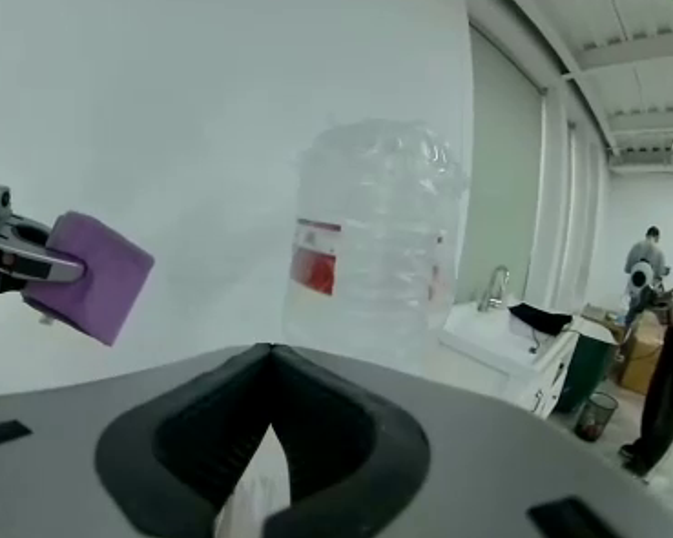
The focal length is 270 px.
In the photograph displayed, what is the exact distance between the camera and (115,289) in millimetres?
253

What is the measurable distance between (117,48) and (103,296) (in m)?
0.669

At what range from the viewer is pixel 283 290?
2.705 feet

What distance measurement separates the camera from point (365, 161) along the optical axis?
0.359 metres

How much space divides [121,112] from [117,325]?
1.853 feet

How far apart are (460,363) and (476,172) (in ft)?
3.282

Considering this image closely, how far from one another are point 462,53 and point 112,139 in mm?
1469

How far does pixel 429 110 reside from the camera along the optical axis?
97.2 centimetres

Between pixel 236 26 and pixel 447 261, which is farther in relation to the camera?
pixel 236 26

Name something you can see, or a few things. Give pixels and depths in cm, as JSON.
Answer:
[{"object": "cloth", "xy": [97, 274], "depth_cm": 23.4}, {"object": "bottle", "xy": [383, 234], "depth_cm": 36.1}]

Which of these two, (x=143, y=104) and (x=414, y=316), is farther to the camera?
(x=143, y=104)

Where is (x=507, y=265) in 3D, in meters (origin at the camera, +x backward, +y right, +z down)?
(-1.831, 1.182, 0.014)

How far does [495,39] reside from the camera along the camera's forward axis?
135.6 centimetres

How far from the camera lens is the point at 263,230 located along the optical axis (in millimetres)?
746

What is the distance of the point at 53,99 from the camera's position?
362 mm

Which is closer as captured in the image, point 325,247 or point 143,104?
point 325,247

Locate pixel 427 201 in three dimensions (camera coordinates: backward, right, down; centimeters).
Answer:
(-36.3, 12.5, -8.7)

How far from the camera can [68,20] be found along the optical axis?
30.2 centimetres
